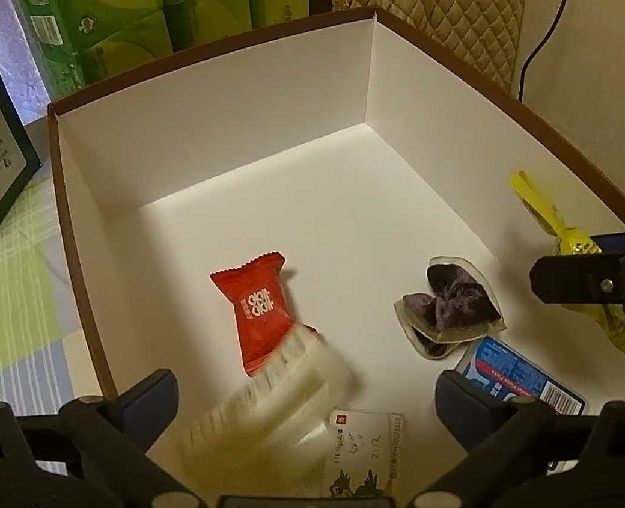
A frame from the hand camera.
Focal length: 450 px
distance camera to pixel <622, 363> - 22 centimetres
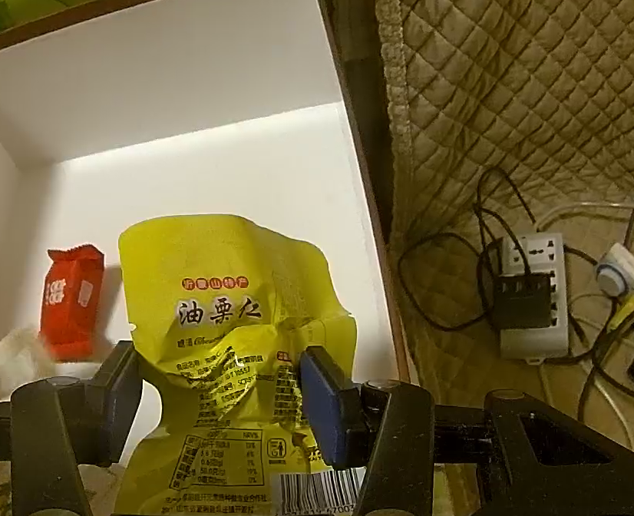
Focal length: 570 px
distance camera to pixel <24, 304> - 32 centimetres
